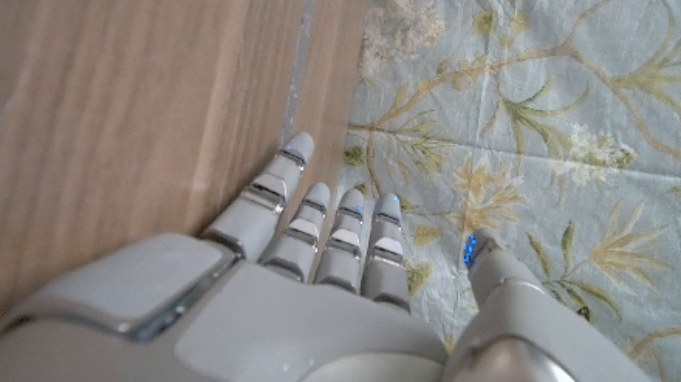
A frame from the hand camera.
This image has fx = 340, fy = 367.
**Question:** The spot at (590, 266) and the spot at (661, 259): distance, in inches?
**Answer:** Around 3.3 inches, point to point.

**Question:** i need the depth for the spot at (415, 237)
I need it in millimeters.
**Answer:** It's about 463 millimeters away.

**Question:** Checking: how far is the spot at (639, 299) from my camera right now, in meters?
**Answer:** About 0.402 meters.

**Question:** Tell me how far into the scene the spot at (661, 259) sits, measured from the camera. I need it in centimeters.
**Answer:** It's roughly 39.6 centimeters from the lens.

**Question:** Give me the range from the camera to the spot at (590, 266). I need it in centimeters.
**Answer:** The spot at (590, 266) sits about 41.2 centimeters away.

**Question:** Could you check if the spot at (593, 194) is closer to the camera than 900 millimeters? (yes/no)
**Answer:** Yes.

